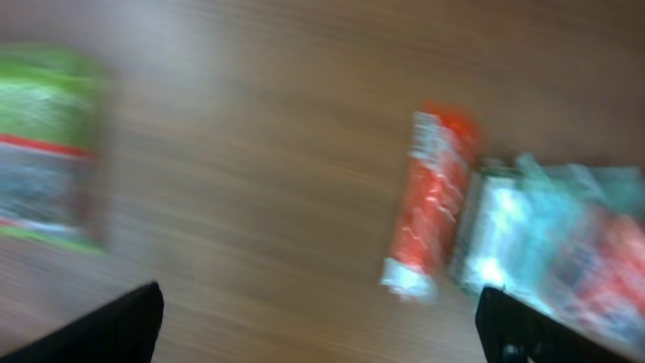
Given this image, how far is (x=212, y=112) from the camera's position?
25.8cm

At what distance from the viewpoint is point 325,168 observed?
0.260 meters

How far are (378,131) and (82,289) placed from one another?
0.317m

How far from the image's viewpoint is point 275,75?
24.6cm

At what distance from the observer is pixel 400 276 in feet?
0.907

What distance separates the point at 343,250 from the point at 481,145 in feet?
0.446

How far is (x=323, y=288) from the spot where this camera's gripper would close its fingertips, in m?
0.201

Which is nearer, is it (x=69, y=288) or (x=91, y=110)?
(x=91, y=110)

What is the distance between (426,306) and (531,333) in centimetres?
22.8

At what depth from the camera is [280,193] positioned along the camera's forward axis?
269 millimetres

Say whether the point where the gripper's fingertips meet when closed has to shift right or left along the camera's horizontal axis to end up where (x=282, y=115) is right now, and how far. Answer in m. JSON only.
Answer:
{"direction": "left", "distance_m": 0.028}

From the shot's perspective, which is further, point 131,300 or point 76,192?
point 76,192

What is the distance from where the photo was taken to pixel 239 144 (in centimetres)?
26.2

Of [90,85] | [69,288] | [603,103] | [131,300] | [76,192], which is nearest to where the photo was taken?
[131,300]

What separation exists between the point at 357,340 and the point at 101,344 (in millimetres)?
265

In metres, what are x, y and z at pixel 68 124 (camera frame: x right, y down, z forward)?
(-0.205, -0.046, 0.264)

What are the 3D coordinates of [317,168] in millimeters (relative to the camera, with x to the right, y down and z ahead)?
(-1, -9, 261)

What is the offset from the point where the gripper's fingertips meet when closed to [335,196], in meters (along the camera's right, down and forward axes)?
(0.013, -0.022, 0.170)

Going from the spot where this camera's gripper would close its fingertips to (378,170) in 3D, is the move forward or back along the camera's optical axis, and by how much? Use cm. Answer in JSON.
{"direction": "forward", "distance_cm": 16.1}

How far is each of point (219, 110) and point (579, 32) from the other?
262mm

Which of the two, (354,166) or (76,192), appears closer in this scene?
(354,166)

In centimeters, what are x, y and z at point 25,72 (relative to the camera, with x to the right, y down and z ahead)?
(-22.5, -8.3, 24.8)

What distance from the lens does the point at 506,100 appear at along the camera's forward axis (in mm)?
234

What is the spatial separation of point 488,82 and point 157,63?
0.248m

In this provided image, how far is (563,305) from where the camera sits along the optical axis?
0.218m

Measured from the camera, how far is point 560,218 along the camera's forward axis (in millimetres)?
221

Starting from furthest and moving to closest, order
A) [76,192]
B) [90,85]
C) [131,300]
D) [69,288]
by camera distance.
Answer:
[69,288], [76,192], [90,85], [131,300]
